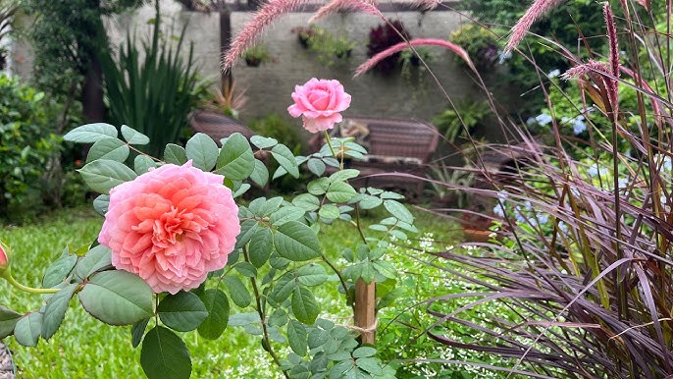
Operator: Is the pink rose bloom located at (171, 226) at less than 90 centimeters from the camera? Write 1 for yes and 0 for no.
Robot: 1
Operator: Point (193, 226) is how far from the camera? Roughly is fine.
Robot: 76 centimeters
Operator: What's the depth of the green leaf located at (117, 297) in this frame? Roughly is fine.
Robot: 74 centimeters
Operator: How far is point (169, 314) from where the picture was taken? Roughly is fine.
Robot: 79 centimeters
